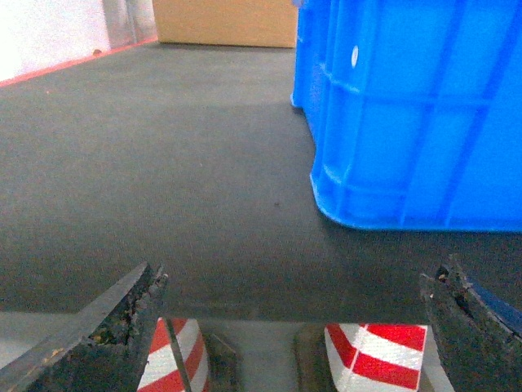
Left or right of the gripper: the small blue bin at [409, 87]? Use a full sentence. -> Horizontally, the small blue bin at [409, 87] is offset from the gripper to the right.
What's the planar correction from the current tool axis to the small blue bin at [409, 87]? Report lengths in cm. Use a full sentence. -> Aligning the claw with the small blue bin at [409, 87] in the tool frame takes 6.7 cm right and 3.4 cm up.
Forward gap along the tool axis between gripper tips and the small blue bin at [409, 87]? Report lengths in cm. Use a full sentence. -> In the gripper's forward direction, the gap from the tips to the small blue bin at [409, 87] measures 10.9 cm.
